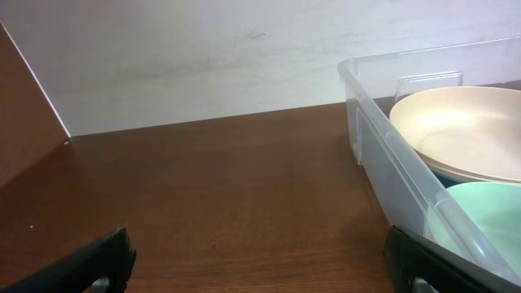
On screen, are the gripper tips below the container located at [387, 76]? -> yes
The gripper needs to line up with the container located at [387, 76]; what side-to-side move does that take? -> right: 19.6 centimetres
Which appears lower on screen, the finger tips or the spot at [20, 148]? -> the finger tips
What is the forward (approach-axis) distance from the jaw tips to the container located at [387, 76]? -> 34.3 centimetres
